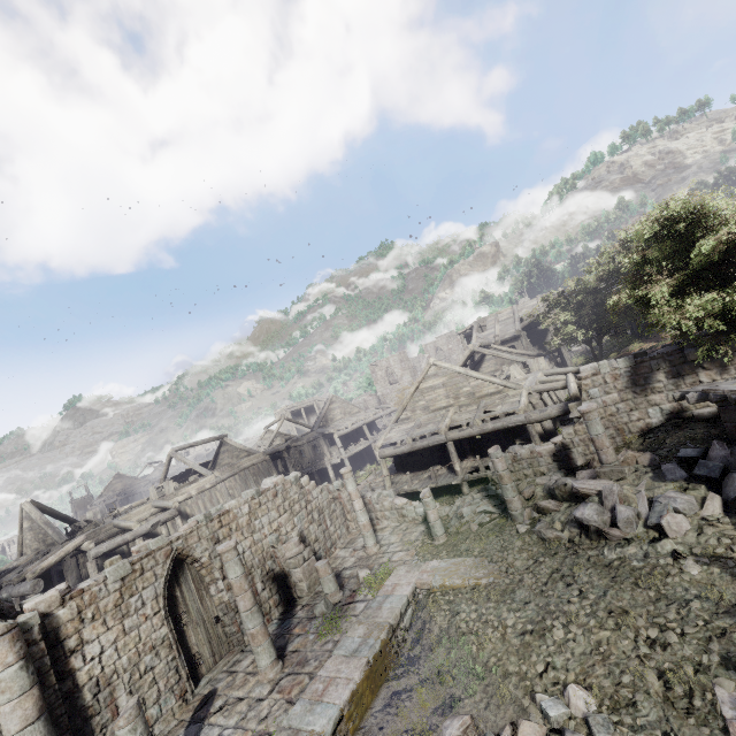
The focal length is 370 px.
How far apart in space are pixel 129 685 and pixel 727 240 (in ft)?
73.4

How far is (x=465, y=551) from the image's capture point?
13.6 metres

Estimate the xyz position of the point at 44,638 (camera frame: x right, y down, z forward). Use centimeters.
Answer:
(-794, 664, 902)

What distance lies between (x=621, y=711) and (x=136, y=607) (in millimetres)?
12100

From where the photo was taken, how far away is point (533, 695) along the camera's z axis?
7.46m

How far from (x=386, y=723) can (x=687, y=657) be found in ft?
20.4

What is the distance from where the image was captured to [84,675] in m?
9.41

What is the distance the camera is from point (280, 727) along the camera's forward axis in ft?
27.6

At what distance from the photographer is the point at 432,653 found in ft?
32.0

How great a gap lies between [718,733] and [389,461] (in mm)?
34863

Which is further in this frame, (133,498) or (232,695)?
(133,498)

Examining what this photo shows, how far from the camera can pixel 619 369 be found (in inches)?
555

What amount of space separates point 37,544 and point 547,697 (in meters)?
28.2

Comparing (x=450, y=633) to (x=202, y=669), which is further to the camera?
(x=202, y=669)

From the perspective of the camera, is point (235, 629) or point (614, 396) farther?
point (614, 396)

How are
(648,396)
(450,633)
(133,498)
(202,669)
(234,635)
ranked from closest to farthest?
1. (450,633)
2. (202,669)
3. (234,635)
4. (648,396)
5. (133,498)

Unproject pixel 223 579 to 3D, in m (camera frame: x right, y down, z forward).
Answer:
(-5.18, 7.57, 13.20)

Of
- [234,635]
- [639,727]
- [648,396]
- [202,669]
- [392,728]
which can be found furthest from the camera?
[648,396]

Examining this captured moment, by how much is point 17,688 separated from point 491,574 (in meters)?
12.1

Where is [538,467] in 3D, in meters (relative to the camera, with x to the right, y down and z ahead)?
(7.27, 4.24, 15.67)

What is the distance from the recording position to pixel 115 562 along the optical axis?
441 inches

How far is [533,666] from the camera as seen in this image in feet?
26.5

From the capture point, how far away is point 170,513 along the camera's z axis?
22.0 metres
